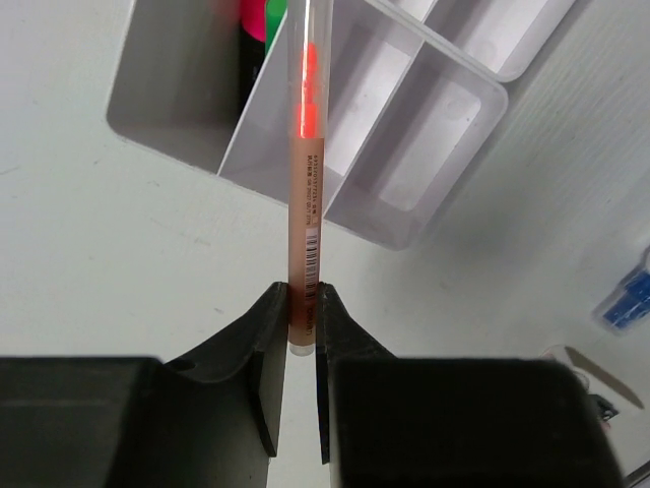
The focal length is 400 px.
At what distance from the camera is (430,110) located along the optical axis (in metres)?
0.253

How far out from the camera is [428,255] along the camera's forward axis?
28.9 centimetres

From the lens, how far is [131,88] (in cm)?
16.8

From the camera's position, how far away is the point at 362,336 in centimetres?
9.3

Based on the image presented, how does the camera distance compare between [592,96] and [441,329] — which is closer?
[592,96]

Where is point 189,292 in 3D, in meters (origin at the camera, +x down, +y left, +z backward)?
(0.040, 0.114, -0.356)

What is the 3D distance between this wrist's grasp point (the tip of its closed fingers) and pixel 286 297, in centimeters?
1.6

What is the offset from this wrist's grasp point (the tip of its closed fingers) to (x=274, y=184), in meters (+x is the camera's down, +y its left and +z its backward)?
(-0.049, 0.017, -0.057)

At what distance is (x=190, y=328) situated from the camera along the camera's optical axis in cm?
37.0

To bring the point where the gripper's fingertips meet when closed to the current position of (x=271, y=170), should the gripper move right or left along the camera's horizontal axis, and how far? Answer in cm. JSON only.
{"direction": "left", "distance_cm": 2.0}

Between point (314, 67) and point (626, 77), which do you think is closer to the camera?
point (314, 67)

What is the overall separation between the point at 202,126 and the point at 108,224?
7.02 inches

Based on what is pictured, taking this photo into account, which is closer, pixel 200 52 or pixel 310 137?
pixel 310 137

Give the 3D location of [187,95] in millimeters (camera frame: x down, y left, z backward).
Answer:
(-79, 67, -205)

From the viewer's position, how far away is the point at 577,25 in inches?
8.76

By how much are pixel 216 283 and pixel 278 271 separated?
0.059 m

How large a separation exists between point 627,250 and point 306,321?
0.758 feet

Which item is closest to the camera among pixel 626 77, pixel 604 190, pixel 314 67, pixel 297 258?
pixel 314 67

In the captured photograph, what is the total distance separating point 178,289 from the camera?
0.358 metres

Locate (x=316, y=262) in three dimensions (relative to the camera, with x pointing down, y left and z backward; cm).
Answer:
(0.5, 0.0, -14.1)

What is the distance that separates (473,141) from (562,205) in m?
0.085

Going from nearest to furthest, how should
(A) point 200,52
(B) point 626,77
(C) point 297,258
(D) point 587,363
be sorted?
(C) point 297,258 < (A) point 200,52 < (B) point 626,77 < (D) point 587,363

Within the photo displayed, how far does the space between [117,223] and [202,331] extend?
4.84 inches

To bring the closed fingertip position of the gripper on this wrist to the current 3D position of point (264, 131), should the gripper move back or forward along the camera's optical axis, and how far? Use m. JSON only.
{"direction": "forward", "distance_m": 0.048}

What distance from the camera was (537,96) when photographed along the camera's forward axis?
0.239 meters

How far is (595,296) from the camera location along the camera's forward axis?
268 millimetres

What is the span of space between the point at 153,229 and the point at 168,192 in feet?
0.124
